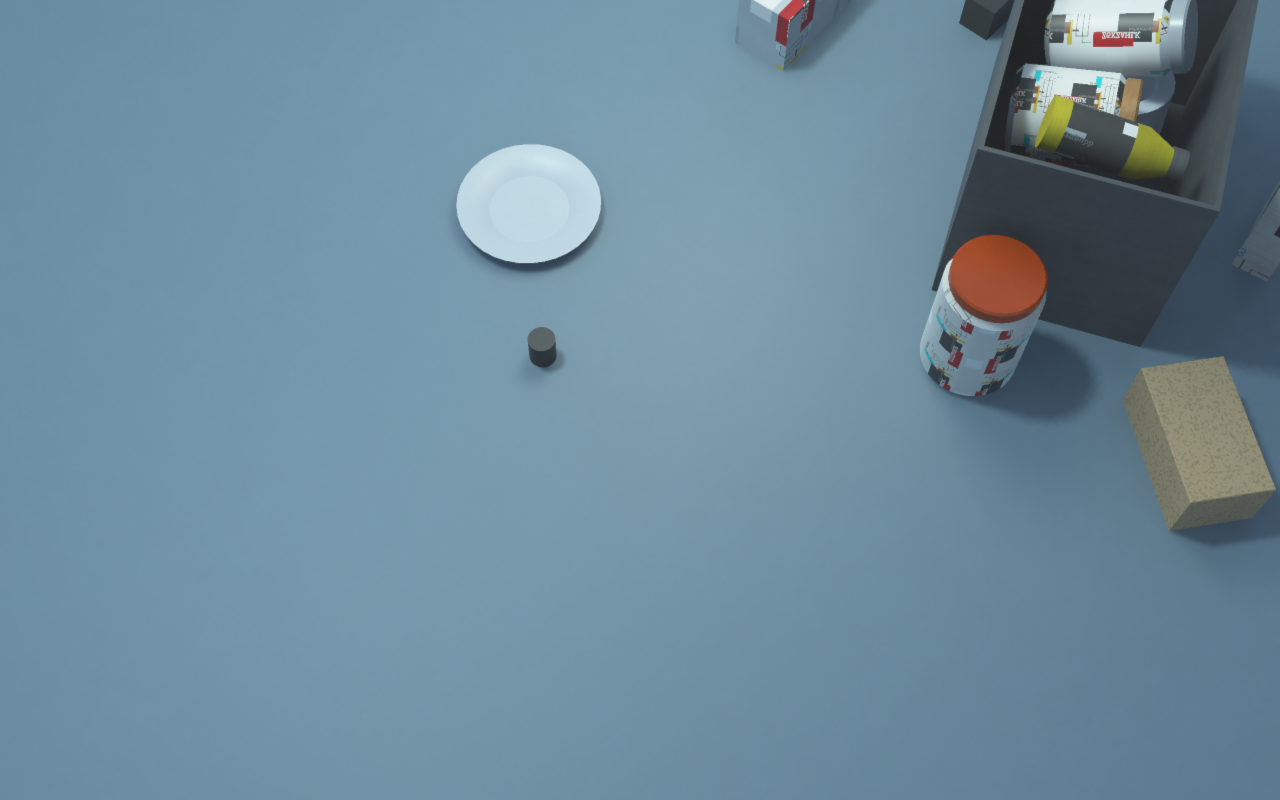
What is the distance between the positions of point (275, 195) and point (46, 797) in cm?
60.1

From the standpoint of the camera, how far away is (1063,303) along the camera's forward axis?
1427 millimetres

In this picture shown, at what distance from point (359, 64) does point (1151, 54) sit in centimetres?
77.8

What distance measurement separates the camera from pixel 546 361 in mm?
1424

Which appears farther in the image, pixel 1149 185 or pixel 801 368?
pixel 1149 185

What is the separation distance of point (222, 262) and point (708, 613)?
0.58 metres

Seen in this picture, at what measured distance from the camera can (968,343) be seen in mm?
1340

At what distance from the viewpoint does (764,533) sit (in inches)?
53.40

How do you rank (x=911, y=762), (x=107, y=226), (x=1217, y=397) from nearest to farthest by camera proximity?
(x=911, y=762)
(x=1217, y=397)
(x=107, y=226)

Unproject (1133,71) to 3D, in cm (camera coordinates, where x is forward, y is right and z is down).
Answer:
(140.1, 44.7, -29.7)

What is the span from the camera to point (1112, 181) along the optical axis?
4.156 ft

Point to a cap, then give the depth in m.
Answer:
(542, 347), 1.407 m

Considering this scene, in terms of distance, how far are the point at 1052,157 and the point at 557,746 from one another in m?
0.68

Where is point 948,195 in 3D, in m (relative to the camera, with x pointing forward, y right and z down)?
(1.527, 0.304, -0.202)

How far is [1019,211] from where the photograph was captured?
133.4 cm

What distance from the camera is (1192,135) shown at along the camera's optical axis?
1474 millimetres

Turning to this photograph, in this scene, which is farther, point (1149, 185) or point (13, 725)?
point (1149, 185)

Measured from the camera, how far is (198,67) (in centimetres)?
159.6

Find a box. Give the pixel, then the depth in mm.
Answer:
[1197, 443], 1333 mm
